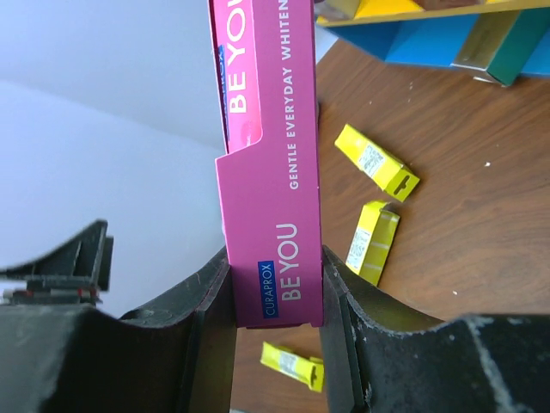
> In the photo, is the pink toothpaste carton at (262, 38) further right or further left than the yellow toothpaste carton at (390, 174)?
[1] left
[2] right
1
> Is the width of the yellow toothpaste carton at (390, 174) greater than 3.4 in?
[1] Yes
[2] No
2
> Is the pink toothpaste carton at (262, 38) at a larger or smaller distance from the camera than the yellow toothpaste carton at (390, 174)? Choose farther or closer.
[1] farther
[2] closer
2
